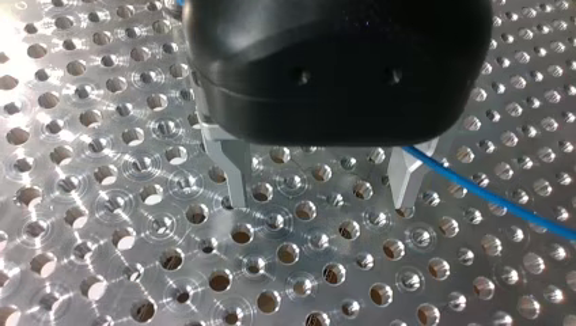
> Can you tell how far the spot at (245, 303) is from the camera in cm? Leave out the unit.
15.5
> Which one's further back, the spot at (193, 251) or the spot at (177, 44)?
spot at (177, 44)
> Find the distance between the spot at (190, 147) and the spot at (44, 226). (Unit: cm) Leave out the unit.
6.3
